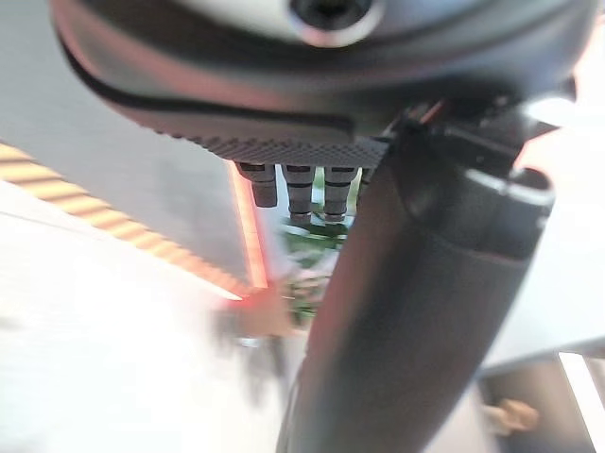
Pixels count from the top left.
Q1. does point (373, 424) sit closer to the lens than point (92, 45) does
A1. Nope.

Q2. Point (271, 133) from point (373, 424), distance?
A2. Roughly 0.075 m.

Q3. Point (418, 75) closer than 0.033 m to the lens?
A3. Nope.

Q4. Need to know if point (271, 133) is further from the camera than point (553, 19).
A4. Yep.

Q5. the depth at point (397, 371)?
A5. Roughly 0.066 m.

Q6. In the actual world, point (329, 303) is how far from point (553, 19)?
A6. Roughly 0.067 m.

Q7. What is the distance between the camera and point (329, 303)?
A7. Roughly 0.075 m.

